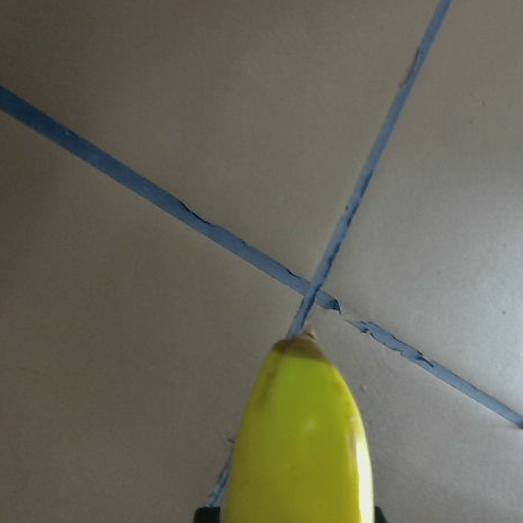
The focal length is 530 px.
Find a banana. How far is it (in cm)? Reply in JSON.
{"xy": [300, 461], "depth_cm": 13.0}
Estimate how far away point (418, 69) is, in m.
0.39
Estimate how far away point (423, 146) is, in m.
0.40
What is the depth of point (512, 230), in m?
0.47
